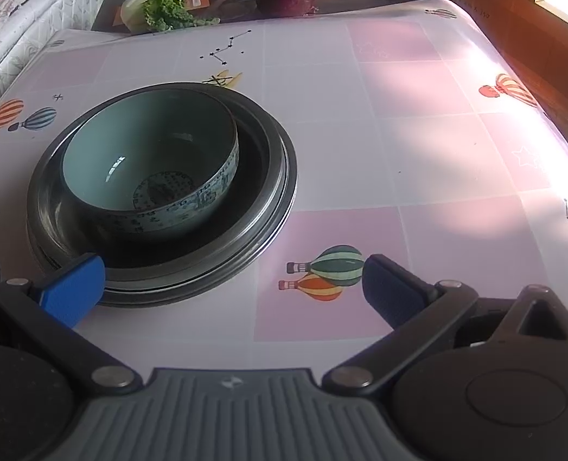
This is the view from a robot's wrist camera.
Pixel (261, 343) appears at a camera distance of 234 mm.
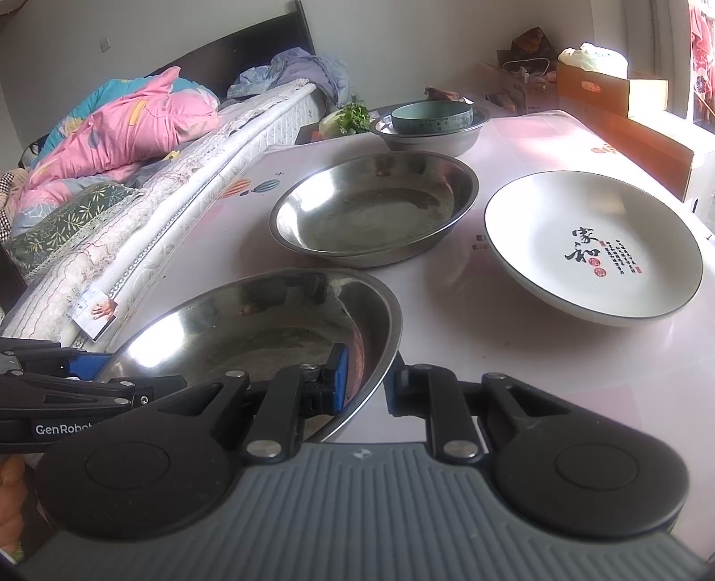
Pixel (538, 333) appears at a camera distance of 189 mm.
